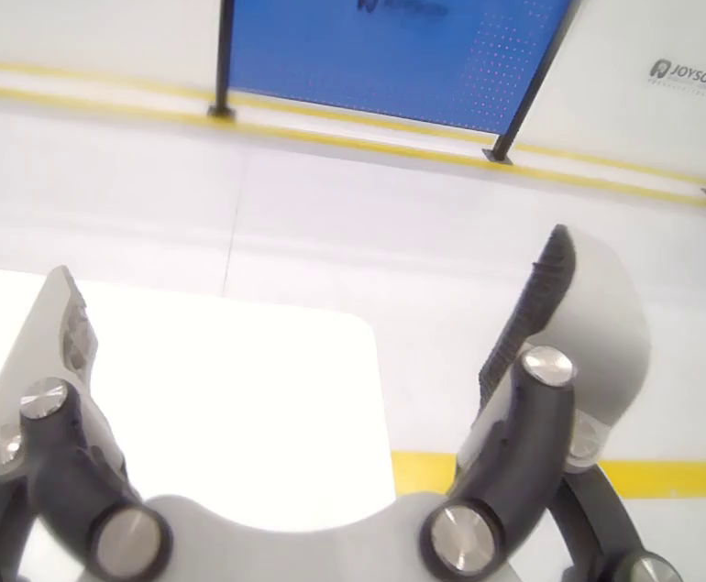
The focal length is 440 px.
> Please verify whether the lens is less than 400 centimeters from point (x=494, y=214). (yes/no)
yes
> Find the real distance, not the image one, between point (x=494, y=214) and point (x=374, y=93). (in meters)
approx. 0.811 meters
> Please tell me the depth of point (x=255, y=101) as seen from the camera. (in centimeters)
approx. 204.3 centimeters
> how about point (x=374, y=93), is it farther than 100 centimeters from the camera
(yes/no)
yes
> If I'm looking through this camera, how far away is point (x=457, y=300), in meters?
approx. 1.544 meters
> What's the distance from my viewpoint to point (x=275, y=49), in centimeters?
approx. 187.4 centimeters
